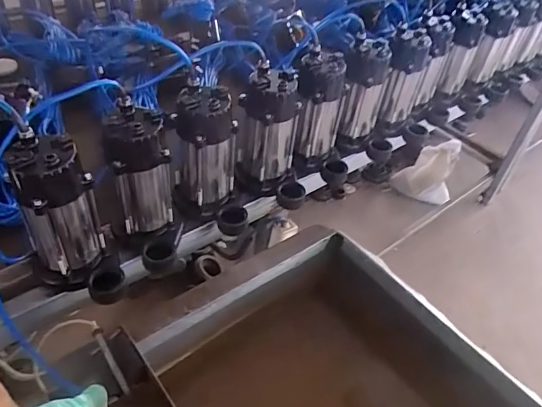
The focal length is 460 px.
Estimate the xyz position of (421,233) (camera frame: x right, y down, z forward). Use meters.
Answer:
(0.649, 0.130, 1.988)

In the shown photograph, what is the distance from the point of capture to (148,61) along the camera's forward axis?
1.183 metres

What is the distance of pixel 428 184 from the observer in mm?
2049

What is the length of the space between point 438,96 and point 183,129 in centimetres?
73.5

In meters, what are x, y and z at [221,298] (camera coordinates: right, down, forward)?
(-0.082, 0.157, 0.763)

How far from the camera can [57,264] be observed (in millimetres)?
692

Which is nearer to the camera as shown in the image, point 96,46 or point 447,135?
point 96,46

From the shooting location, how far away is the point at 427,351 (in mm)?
744

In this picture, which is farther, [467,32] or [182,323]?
[467,32]

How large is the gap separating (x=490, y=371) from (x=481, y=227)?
1.426 metres

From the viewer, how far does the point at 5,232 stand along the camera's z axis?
81.1 cm

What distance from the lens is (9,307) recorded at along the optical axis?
2.298 feet

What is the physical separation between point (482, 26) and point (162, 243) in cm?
90.1

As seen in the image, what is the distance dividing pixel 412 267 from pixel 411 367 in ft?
3.975

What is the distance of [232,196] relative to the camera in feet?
2.843

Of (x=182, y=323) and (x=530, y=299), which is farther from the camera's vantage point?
(x=530, y=299)

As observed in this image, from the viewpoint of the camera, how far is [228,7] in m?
1.484

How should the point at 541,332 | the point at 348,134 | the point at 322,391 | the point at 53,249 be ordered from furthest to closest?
the point at 541,332 > the point at 348,134 > the point at 322,391 > the point at 53,249

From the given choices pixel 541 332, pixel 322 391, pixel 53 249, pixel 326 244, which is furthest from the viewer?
pixel 541 332

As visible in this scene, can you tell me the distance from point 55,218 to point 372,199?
64.14 inches

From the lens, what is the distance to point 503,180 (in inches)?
81.65

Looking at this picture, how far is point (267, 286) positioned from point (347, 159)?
364 millimetres

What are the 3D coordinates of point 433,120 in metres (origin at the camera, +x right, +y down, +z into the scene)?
(0.406, -0.207, 1.151)
